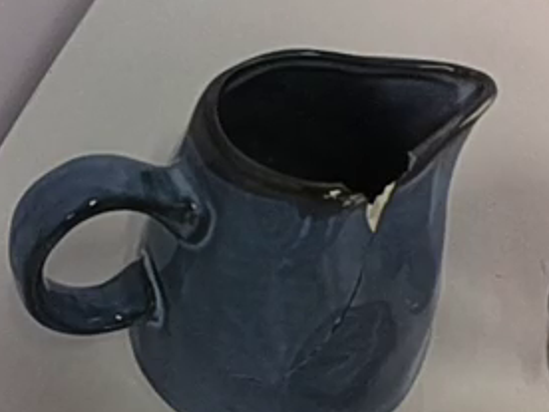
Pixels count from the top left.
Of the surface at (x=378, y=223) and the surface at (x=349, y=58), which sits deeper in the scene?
the surface at (x=349, y=58)
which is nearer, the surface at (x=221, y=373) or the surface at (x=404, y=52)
the surface at (x=221, y=373)
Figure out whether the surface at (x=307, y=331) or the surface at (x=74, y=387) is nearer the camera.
the surface at (x=307, y=331)
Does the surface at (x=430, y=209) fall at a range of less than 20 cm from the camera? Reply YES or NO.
YES
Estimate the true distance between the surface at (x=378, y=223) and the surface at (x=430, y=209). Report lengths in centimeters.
2 cm
